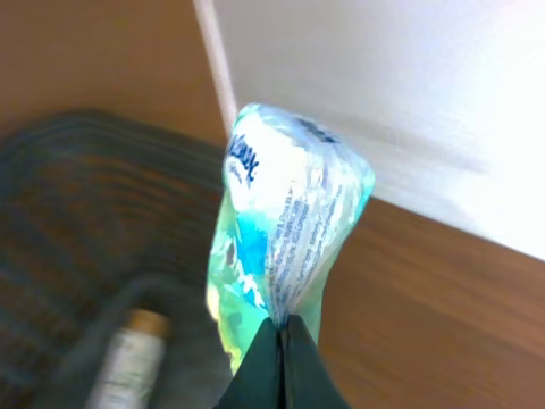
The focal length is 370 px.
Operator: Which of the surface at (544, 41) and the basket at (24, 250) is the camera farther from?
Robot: The more distant is the basket at (24, 250).
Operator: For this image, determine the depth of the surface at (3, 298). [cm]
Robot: About 47.7 centimetres.
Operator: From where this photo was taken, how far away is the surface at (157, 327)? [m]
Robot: Maybe 0.505 metres.
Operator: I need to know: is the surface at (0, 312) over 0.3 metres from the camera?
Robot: yes
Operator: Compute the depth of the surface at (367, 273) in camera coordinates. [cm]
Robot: It's 54.9 centimetres away.
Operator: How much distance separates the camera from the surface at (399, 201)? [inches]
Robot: Depth: 23.9 inches.
